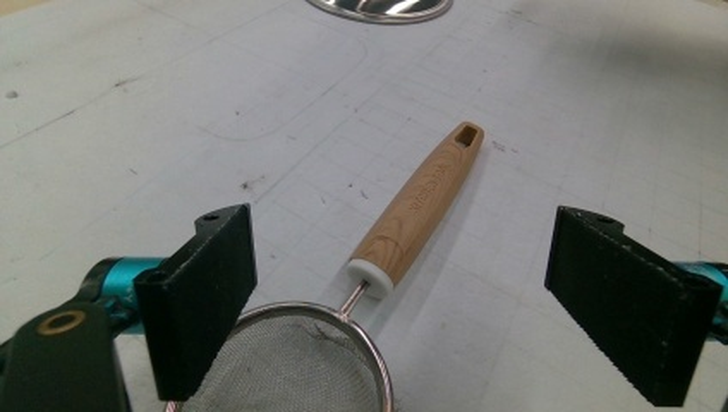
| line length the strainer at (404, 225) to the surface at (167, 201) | 11.2 centimetres |
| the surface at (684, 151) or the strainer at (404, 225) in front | the strainer at (404, 225) |
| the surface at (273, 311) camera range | 13.7 centimetres |
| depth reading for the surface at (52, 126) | 19.9 centimetres |
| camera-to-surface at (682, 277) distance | 6.3 centimetres |
